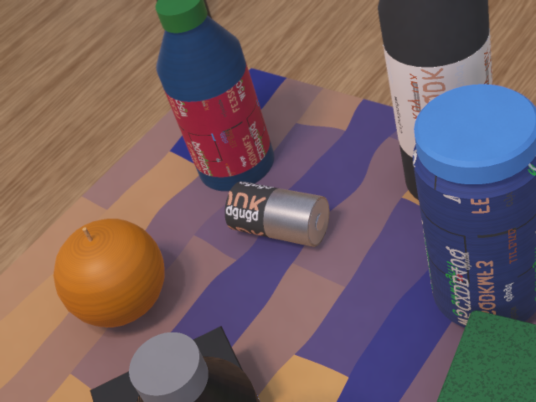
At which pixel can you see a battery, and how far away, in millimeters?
[277, 213], 525 millimeters

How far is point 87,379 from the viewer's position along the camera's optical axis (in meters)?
0.51

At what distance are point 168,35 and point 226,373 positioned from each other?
0.803 ft

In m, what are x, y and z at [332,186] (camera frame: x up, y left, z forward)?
(0.010, -0.044, 0.573)

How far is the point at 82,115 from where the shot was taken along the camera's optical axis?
1.77 meters

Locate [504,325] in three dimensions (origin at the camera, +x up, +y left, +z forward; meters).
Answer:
(-0.064, -0.121, 0.424)

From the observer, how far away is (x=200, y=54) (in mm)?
519

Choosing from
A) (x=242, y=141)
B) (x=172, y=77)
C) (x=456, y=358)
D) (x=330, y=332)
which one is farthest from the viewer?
(x=242, y=141)

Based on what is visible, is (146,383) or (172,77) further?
(172,77)

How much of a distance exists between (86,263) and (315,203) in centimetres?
14.5

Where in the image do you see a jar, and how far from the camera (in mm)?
(479, 200), 384 mm

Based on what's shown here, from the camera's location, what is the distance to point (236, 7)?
192.8cm

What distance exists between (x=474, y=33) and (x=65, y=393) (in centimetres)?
31.8

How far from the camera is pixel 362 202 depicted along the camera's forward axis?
556 millimetres

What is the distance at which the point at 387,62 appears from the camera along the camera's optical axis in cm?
48.0

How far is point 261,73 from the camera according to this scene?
0.68 m

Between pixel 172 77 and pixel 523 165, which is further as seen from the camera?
pixel 172 77

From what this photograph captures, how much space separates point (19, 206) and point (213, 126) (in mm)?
1157

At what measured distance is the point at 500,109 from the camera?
0.39m
